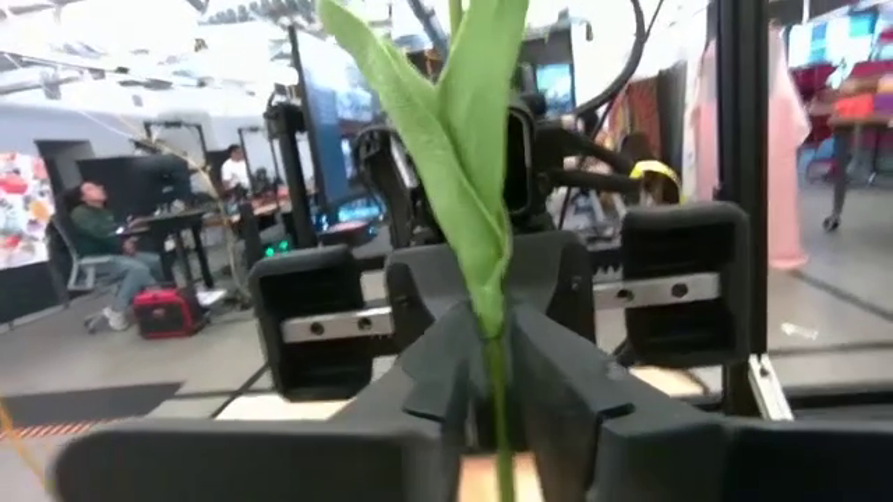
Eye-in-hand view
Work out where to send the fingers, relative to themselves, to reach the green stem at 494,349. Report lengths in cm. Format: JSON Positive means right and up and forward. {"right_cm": 0.0, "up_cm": -0.3, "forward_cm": -0.3}
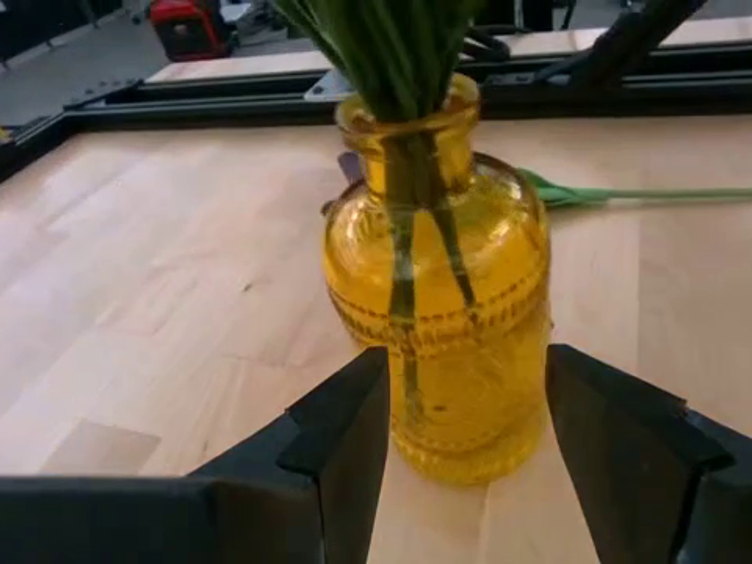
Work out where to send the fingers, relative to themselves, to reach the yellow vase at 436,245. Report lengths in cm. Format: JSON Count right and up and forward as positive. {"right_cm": -0.6, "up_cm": 2.3, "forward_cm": 2.2}
